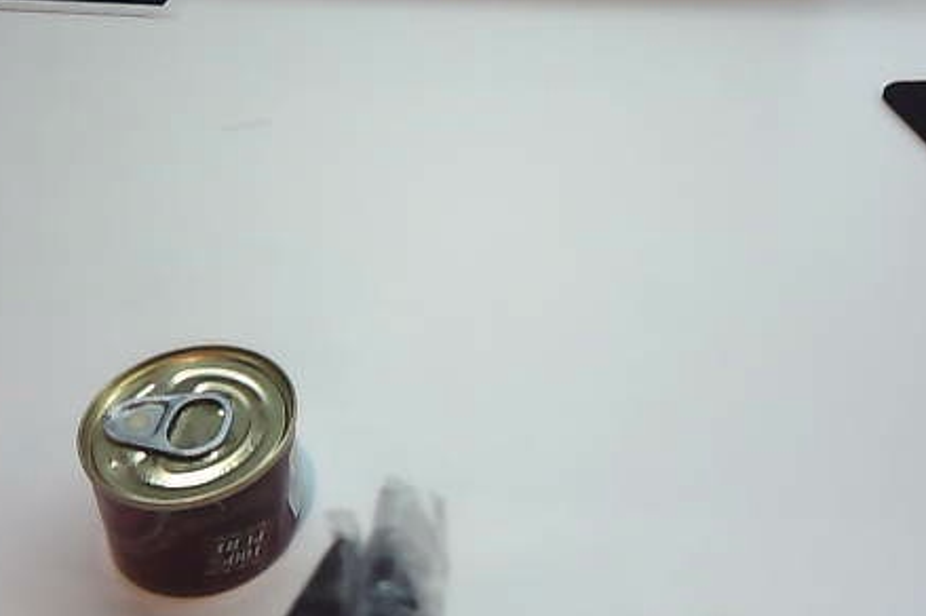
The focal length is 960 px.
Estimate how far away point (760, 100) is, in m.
0.475
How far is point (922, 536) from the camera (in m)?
0.262
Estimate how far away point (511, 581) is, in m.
0.249
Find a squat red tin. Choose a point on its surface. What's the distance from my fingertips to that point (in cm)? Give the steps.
Where the fingertips would meet: pixel (363, 551), depth ~ 9.6 cm
Squat red tin: pixel (190, 435), depth ~ 24.4 cm
Forward = object depth - fingertip depth = 24.4 - 9.6 = 14.8 cm
Right of the fingertips ~ -5.8 cm
Down from the fingertips ~ 2.8 cm
Total distance = sqrt(forward**2 + right**2 + down**2) = sqrt(14.8**2 + (-5.8)**2 + 2.8**2) = 16.1 cm
